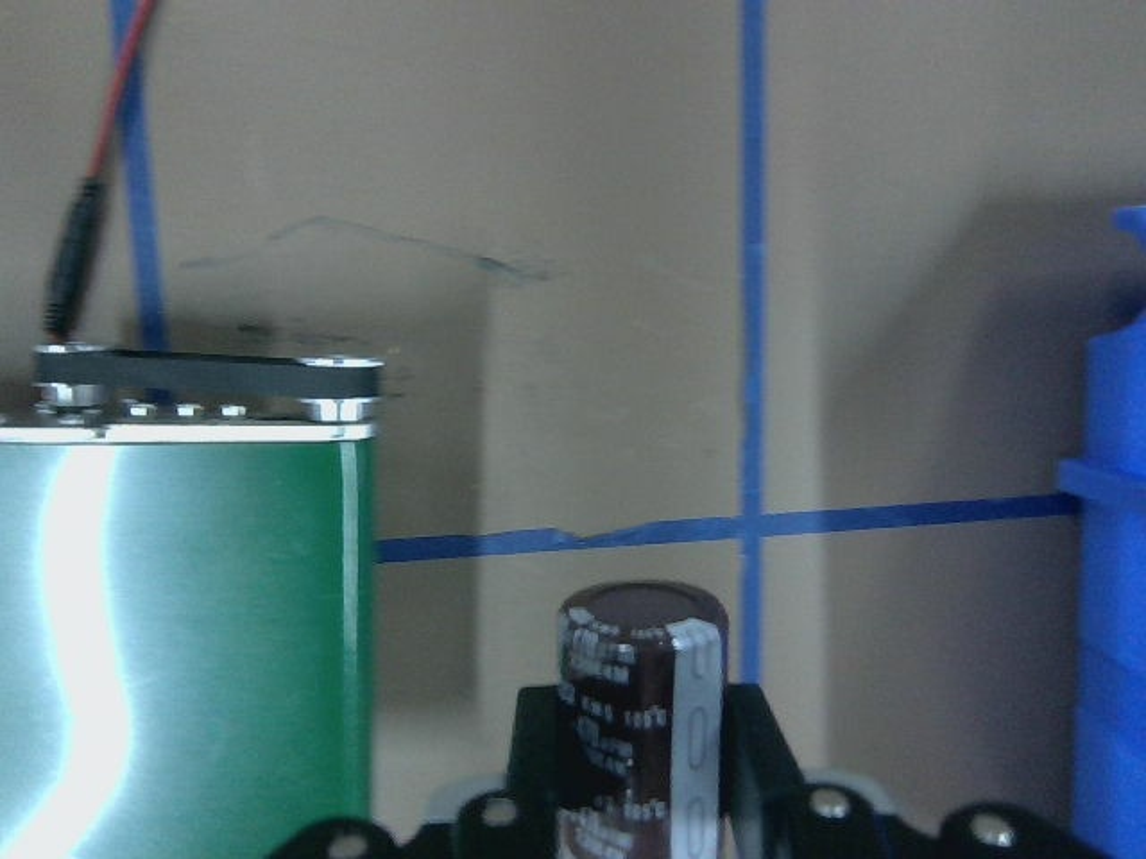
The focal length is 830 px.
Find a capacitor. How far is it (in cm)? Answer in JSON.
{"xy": [641, 648], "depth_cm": 13.9}
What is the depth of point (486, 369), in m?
0.33
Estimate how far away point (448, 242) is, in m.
0.32
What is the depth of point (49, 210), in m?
0.31
